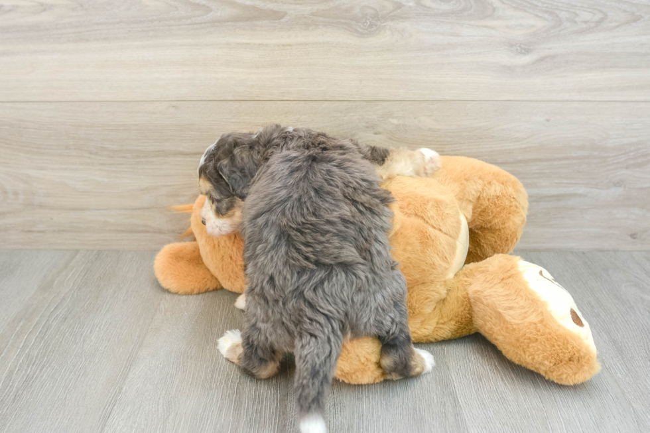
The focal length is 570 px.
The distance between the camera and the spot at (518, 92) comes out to 743 mm.
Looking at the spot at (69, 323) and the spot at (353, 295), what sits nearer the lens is the spot at (353, 295).
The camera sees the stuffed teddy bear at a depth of 640 mm.
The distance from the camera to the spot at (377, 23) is 710 mm.
